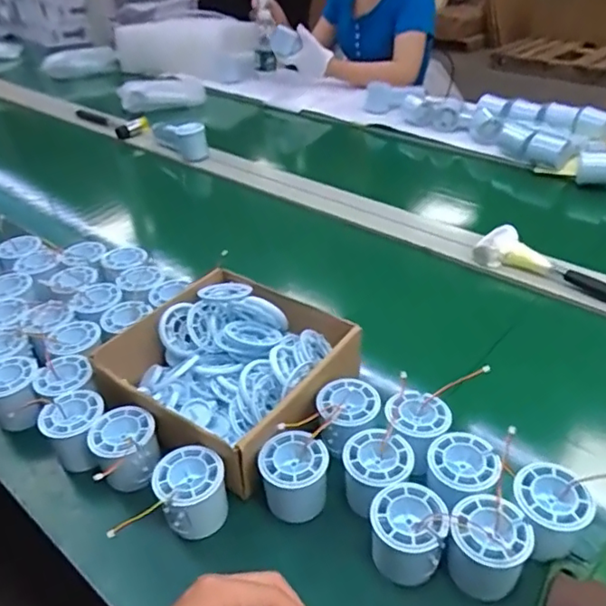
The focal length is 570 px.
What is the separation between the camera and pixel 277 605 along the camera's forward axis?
0.36 m

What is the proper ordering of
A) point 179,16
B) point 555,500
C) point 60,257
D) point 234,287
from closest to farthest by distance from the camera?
1. point 555,500
2. point 234,287
3. point 60,257
4. point 179,16

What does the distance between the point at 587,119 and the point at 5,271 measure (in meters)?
1.07

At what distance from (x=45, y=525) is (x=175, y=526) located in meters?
0.11

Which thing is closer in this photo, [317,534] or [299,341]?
[317,534]

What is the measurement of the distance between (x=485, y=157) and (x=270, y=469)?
896mm

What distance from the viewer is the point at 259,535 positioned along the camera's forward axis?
18.56 inches

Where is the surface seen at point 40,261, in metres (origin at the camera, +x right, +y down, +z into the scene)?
(-0.341, -0.053, 0.737)

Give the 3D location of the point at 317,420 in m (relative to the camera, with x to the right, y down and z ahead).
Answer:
(0.012, 0.100, 0.486)

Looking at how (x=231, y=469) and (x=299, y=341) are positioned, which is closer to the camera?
(x=231, y=469)

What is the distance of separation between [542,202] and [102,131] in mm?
980

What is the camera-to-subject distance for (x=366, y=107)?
1.33m

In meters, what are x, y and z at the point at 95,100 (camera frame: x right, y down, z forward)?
(-0.651, -0.634, 1.778)

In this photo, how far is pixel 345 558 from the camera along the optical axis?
0.45 metres

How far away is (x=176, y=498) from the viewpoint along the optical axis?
43.4cm

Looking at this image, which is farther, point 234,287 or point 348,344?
point 234,287

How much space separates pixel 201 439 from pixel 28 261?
0.41 m

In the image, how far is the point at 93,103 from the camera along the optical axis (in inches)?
70.16

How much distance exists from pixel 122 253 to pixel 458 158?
79.5 centimetres

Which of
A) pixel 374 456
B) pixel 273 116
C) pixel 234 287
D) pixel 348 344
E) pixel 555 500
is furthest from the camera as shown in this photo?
pixel 273 116

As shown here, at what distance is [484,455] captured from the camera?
1.491ft

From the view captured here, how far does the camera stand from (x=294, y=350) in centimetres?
56.3

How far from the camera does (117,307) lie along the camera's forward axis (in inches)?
25.14
